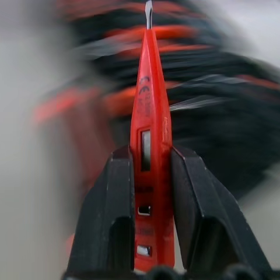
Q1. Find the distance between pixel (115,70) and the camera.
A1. 0.201m

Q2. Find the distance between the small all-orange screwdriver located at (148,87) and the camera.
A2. 0.098m

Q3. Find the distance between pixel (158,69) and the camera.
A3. 0.103m

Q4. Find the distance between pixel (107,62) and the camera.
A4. 0.204m

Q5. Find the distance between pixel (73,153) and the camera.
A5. 0.154m

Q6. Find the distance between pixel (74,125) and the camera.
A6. 0.165m

